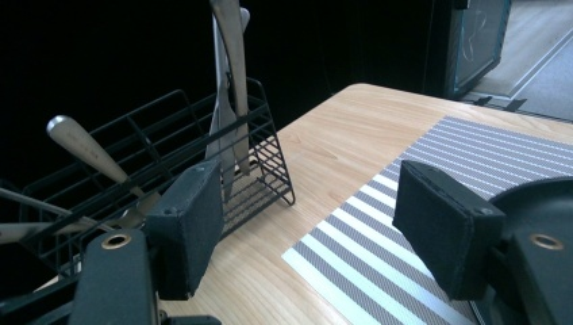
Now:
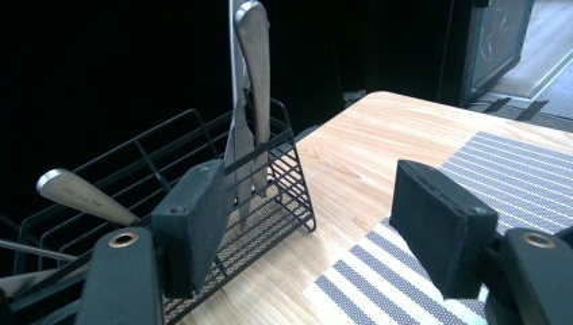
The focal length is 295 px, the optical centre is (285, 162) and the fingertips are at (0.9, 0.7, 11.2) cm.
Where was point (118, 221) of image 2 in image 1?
[111, 176]
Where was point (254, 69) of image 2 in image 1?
[229, 43]
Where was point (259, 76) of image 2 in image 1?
[233, 49]
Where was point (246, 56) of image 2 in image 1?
[222, 31]
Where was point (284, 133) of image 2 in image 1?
[260, 108]
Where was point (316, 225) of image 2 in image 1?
[296, 200]
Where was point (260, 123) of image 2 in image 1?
[237, 96]
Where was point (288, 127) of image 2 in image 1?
[264, 103]
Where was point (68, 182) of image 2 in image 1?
[71, 128]
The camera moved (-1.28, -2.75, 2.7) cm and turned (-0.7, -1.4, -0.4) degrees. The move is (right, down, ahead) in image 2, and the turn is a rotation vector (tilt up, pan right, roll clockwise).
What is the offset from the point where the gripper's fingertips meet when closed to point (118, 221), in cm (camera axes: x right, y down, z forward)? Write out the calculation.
Match in image 1: (111, 176)
Lens distortion: small
With the camera's turn undone = (111, 176) rotated by (0.7, 1.4, 0.4) degrees = (121, 171)
Disparity in y = 171 - 221 = -50 px
Pixels from centre = 171 - 162 = 9 px
Depth = (focal length * move down - pixels from centre * move ahead) / disparity = (295 * (-2.75) - 9 * 2.7) / (-50) = (-811.25 - 24.3) / (-50) = -835.55 / (-50) = 16.7 cm
Right of the camera ≈ -9.6 cm
Down from the camera ≈ 3.4 cm
From the fingertips = (right, down, depth) - fingertips = (-9.6, 3.4, 16.7) - (0.9, 0.7, 11.2) = (-10.5, 2.7, 5.5) cm
Would closing now pinch that exact spot? no
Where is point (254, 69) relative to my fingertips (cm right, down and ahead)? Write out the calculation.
Match in image 1: (229, 43)
Lens distortion: small
With the camera's turn undone = (229, 43) rotated by (0.7, 1.4, 0.4) degrees = (237, 39)
Disparity in y = 39 - 69 = -30 px
Pixels from centre = 39 - 162 = -123 px
Depth = (focal length * move down - pixels from centre * move ahead) / disparity = (295 * (-2.75) - (-123) * 2.7) / (-30) = (-811.25 - (-332.1)) / (-30) = -479.15 / (-30) = 16.0 cm
Right of the camera = (x - centre x) * depth / focal length = (254 - 285) * 16.0 / 295 = -1.7 cm
Down from the camera = (y - centre y) * depth / focal length = (69 - 162) * 16.0 / 295 = -5.0 cm
From the fingertips = (right, down, depth) - fingertips = (-1.7, -5.0, 16.0) - (0.9, 0.7, 11.2) = (-2.6, -5.7, 4.8) cm
Would closing now pinch that exact spot? no
